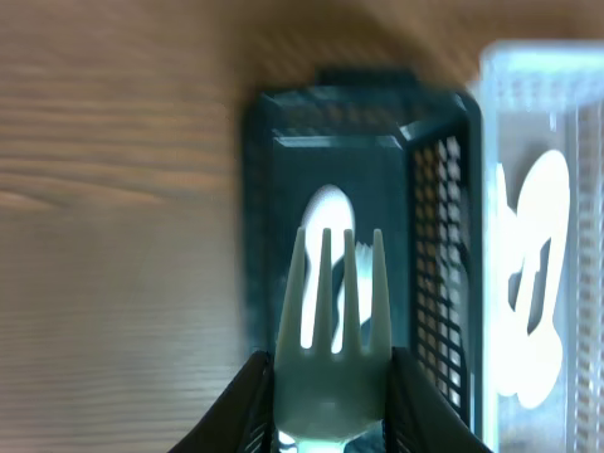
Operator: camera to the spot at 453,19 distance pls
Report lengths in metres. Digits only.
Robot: 0.295
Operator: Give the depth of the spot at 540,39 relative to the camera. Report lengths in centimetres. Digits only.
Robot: 30.1
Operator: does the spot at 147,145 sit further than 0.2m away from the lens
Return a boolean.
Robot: true
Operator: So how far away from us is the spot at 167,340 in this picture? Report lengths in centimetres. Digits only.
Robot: 29.3
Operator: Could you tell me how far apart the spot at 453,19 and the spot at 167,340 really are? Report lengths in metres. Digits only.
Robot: 0.311
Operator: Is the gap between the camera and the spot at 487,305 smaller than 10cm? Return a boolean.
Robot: false
